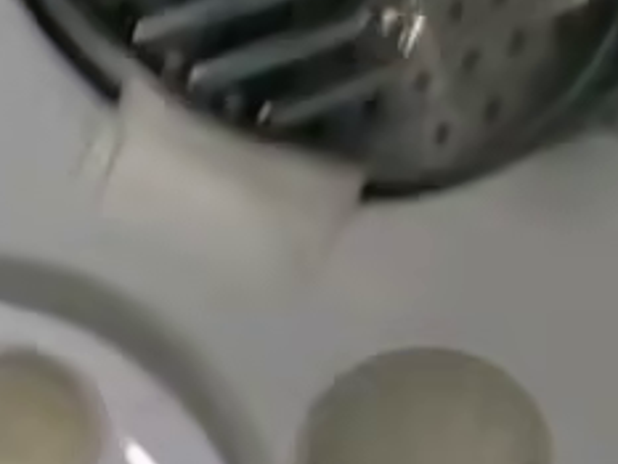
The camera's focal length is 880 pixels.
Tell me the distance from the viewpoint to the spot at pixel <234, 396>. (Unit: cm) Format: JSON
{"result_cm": 48.4}
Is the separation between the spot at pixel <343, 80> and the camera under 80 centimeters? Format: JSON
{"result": true}
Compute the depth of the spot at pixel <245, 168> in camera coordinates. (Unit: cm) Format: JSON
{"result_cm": 29.9}
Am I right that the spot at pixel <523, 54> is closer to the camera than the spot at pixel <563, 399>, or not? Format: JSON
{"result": true}
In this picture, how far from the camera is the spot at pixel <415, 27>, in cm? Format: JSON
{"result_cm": 36.6}
